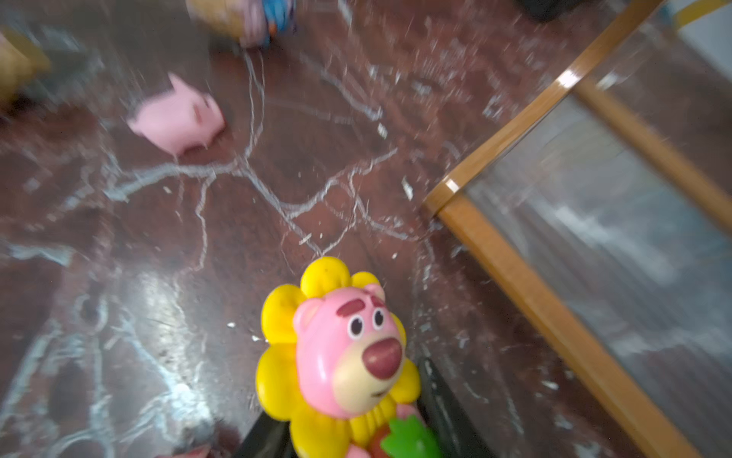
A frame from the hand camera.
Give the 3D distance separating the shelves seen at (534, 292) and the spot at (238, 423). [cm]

Straight line: 17.2 centimeters.

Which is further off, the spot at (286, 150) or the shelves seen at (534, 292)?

I'd go with the spot at (286, 150).

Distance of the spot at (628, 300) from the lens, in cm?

Estimated at 17.8 centimeters.

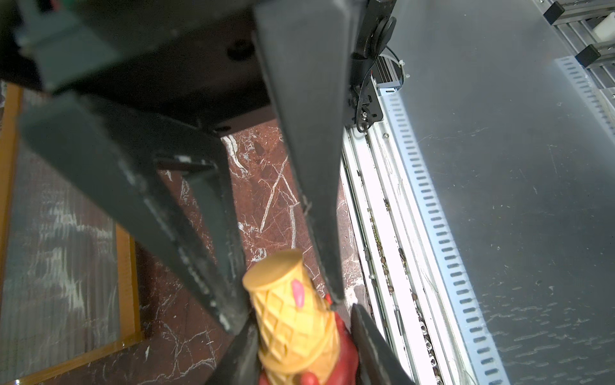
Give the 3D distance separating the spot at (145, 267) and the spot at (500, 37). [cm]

Straight line: 78.5 centimeters.

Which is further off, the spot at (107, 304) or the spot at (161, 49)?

I'd go with the spot at (107, 304).

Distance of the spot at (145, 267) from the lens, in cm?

Estimated at 31.1 centimeters.

